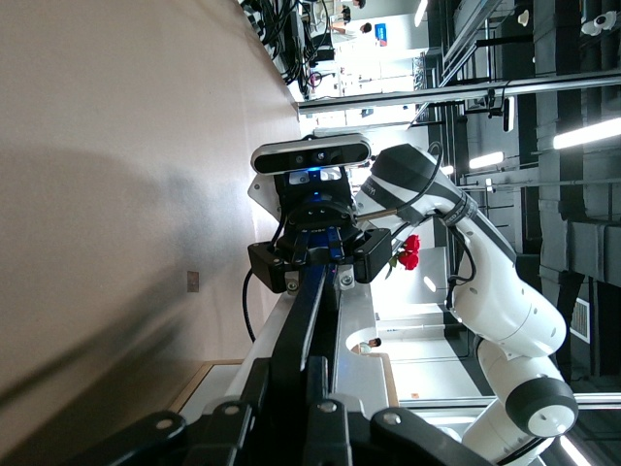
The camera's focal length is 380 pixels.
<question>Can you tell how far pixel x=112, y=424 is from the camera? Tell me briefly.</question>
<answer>Its depth is about 26.6 cm.</answer>
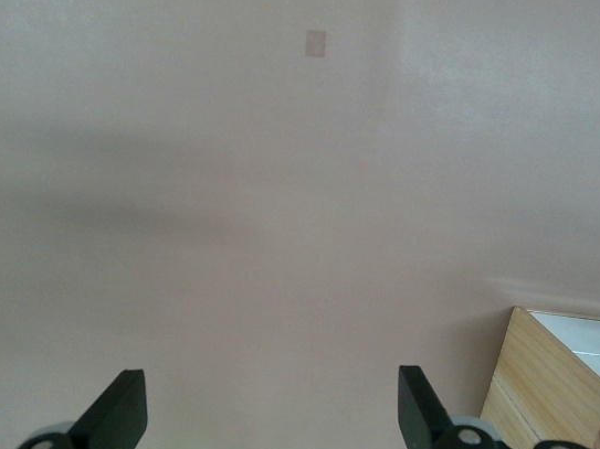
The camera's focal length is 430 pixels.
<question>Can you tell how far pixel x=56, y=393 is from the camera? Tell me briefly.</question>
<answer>Its depth is about 64.0 cm.</answer>
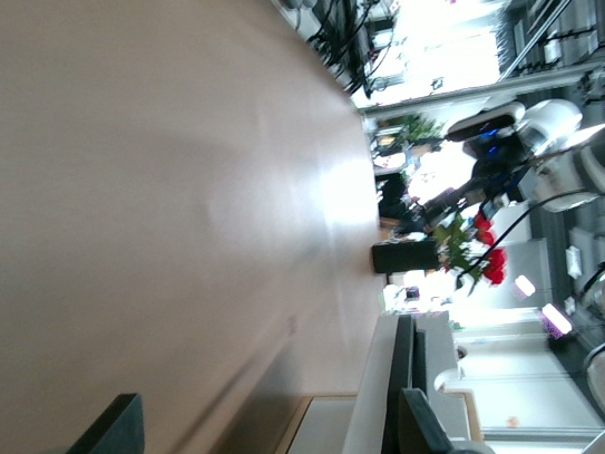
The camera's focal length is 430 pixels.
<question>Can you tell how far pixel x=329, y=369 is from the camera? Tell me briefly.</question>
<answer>Its depth is about 70.3 cm.</answer>
